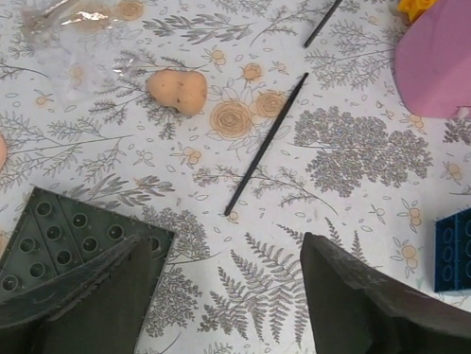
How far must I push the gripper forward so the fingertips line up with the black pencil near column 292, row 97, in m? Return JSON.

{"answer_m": 0.238}

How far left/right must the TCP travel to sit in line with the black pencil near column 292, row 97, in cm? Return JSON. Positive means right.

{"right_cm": 6.3}

